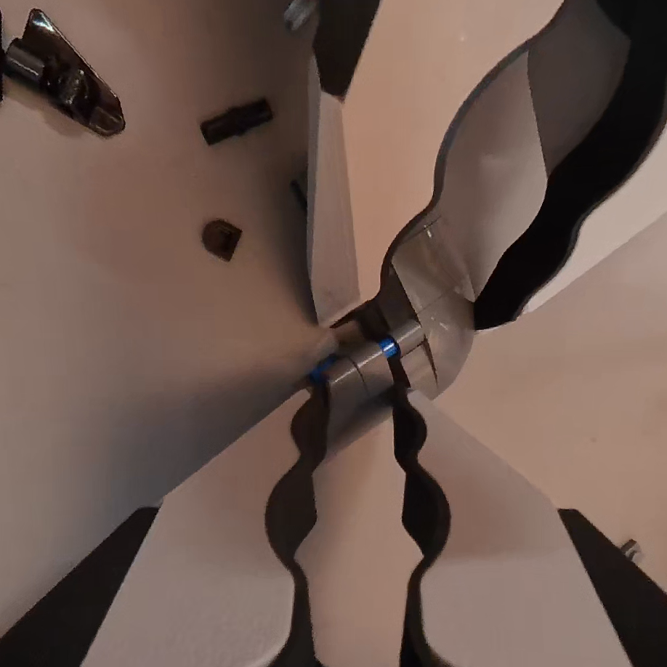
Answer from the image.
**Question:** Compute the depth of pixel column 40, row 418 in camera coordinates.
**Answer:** 13.6 centimeters

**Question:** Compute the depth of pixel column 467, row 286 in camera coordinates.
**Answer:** 16.5 centimeters

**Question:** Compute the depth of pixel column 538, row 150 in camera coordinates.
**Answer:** 17.7 centimeters

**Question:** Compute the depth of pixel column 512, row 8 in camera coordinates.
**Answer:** 9.0 centimeters

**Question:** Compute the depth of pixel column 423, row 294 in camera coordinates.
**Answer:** 15.1 centimeters

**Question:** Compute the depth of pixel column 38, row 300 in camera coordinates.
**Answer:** 13.7 centimeters

